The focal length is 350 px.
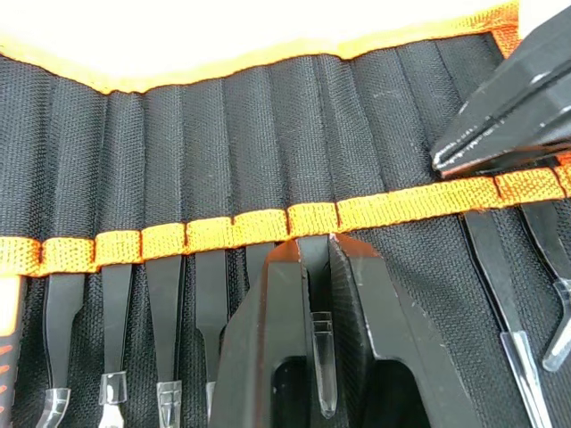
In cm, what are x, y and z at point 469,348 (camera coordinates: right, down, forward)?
(4.8, 3.5, 9.0)

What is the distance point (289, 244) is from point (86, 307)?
0.199 ft

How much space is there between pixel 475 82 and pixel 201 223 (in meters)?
0.10

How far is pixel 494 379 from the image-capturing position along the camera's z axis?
0.09m

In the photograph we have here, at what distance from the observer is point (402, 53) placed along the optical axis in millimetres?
127

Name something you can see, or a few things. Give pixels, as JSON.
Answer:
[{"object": "tweezer", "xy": [318, 375]}]

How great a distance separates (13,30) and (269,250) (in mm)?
121

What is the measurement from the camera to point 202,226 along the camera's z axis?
105 millimetres

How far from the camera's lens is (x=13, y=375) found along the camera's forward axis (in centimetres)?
8.6

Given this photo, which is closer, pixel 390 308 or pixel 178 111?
pixel 390 308

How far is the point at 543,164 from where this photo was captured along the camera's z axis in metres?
0.11

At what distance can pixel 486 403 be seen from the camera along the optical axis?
0.09m

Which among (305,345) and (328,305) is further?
(328,305)

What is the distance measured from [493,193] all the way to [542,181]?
1.6 centimetres

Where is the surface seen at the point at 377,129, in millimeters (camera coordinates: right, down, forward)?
(30, -27, 114)

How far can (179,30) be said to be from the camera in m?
0.14

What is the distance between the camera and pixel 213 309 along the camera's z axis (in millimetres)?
96

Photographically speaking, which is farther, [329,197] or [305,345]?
[329,197]
